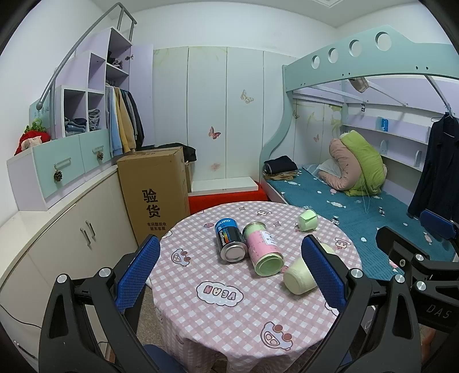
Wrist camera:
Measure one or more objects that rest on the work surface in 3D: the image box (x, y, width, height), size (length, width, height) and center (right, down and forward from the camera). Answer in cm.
pink green cylindrical container: [243, 222, 41, 55], [12.6, 6.2, 6.8], [7.1, 15.0, 39.5] cm

